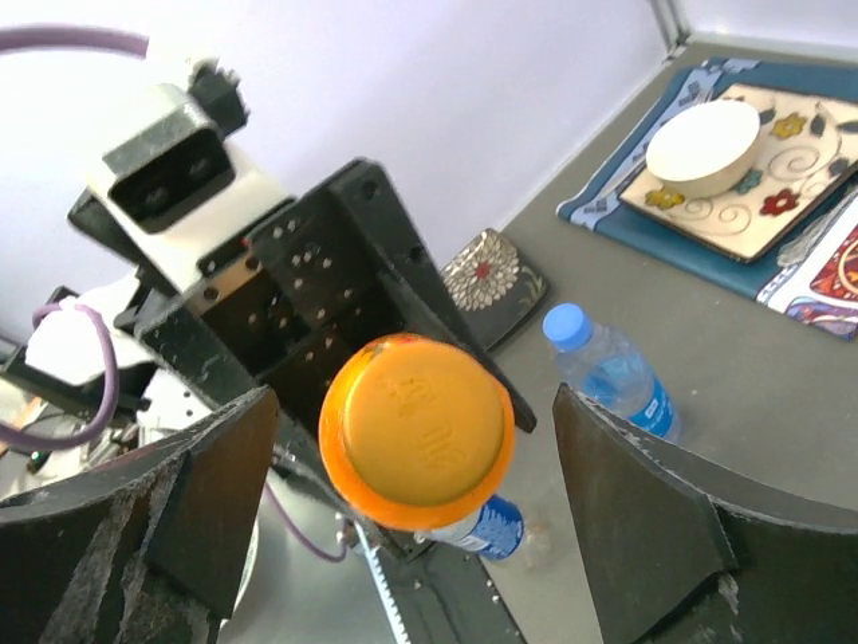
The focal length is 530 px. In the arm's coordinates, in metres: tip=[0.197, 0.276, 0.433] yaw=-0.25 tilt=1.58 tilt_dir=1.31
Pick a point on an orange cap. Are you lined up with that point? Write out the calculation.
Orange cap: at (416, 421)
Spot straight below the gripper: (721, 637)
Error right in the picture ≈ 0.007 m (measured in the arm's xy plane; from this camera angle, the point appears left of the landing spot)
Error up in the picture ≈ -0.014 m (measured in the arm's xy plane; from this camera angle, the point appears above the landing spot)
Picture right, in the arm's axes = (cos(yaw), sin(yaw)) = (cos(-0.25), sin(-0.25)) = (0.969, -0.247)
Picture up, in the arm's axes = (-sin(yaw), cos(yaw)) = (0.247, 0.969)
Move = error right · picture right + error up · picture up = 0.007 · (0.969, -0.247) + (-0.014) · (0.247, 0.969) = (0.003, -0.015) m
Goal = tip + move = (0.197, 0.276) + (0.003, -0.015) = (0.200, 0.261) m
Distance to move = √(0.003² + (-0.015)²) = 0.015 m
Lined up (within 0.02 m)? 0.015 < 0.02, so yes
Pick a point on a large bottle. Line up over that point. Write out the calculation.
Large bottle: at (603, 365)
Spot straight below the gripper: (721, 637)
Error right in the picture ≈ 0.002 m
Error up in the picture ≈ 0.162 m
Picture right, in the arm's axes = (cos(yaw), sin(yaw)) = (cos(-0.25), sin(-0.25)) = (0.969, -0.247)
Picture up, in the arm's axes = (-sin(yaw), cos(yaw)) = (0.247, 0.969)
Move = error right · picture right + error up · picture up = 0.002 · (0.969, -0.247) + 0.162 · (0.247, 0.969) = (0.042, 0.156) m
Goal = tip + move = (0.197, 0.276) + (0.042, 0.156) = (0.239, 0.432) m
Distance to move = √(0.042² + 0.156²) = 0.162 m
Lined up to begin with (within 0.02 m)? 0.162 ≥ 0.02, so no
